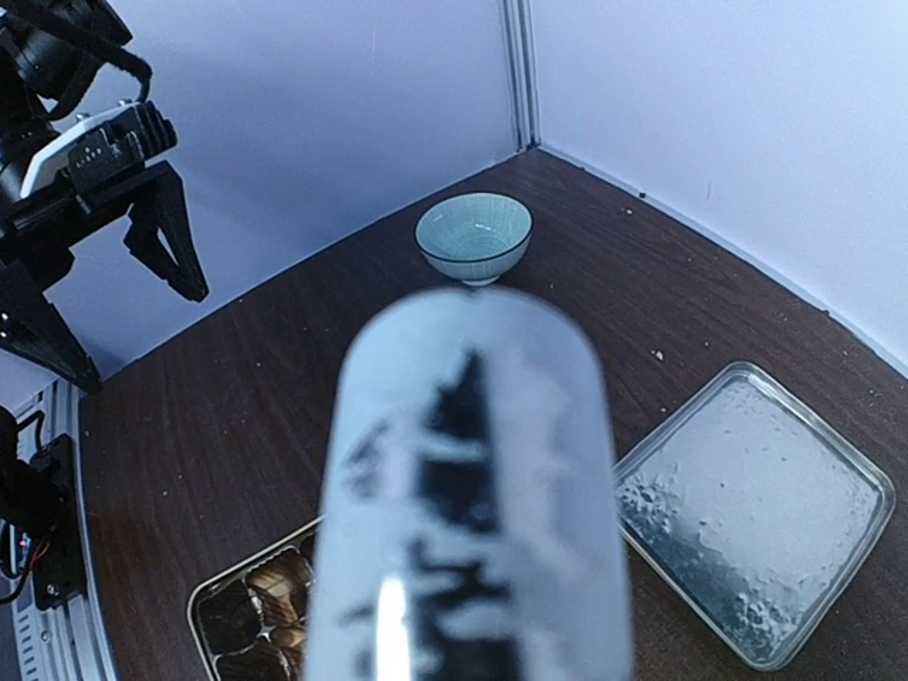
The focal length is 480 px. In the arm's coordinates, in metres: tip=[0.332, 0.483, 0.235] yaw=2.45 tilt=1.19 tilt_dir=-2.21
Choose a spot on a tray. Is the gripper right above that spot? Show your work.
Tray: at (748, 502)
Where the gripper would land: (516, 671)
Offset right in the image ≈ 0.173 m
Offset up in the image ≈ 0.091 m
Image right, in the arm's axes = (cos(yaw), sin(yaw)) = (cos(2.45), sin(2.45)) = (-0.770, 0.638)
Image up, in the arm's axes = (-sin(yaw), cos(yaw)) = (-0.638, -0.770)
Move = offset right × image right + offset up × image up = 0.173 × (-0.770, 0.638) + 0.091 × (-0.638, -0.770) = (-0.191, 0.040) m
Target = tip + move = (0.332, 0.483) + (-0.191, 0.040) = (0.141, 0.523) m
Distance to move = √((-0.191)² + 0.040²) = 0.195 m
Lined up (within 0.02 m)? 0.195 ≥ 0.02, so no
